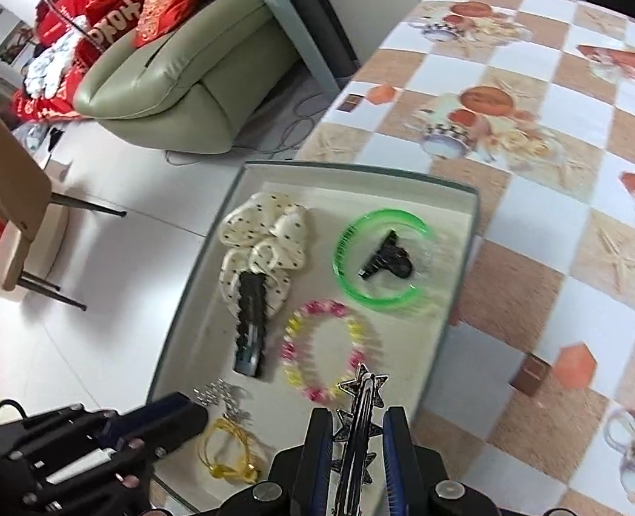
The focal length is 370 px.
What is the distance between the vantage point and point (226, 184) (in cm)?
126.7

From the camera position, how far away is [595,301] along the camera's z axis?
0.202 meters

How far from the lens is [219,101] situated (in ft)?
3.069

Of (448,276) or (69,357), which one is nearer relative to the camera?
(448,276)

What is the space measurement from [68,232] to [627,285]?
7.511ft

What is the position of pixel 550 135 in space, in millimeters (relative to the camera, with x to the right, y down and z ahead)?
(192, -115, 264)

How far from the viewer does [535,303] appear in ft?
0.726

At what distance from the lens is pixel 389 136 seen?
0.328 meters

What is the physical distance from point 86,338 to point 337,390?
1.510 meters

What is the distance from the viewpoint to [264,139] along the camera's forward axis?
4.179 ft

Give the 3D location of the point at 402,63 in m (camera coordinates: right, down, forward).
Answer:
(0.085, -0.218, 0.363)

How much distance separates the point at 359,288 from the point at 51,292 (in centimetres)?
157.8

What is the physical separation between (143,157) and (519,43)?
1.712 m

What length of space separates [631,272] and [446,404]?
168 millimetres

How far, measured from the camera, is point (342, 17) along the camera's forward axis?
91.8 centimetres

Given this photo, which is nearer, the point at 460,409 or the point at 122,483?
the point at 122,483

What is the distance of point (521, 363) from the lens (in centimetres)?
21.0

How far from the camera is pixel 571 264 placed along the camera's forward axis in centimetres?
22.0

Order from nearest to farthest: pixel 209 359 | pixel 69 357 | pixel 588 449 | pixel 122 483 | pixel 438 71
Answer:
pixel 122 483 < pixel 588 449 < pixel 209 359 < pixel 438 71 < pixel 69 357

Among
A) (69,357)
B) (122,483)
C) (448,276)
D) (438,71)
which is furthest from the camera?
(69,357)

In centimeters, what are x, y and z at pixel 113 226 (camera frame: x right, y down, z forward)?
(-93.4, -18.2, 153.5)

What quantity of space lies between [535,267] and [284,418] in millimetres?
214

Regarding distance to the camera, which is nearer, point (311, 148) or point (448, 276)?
point (448, 276)
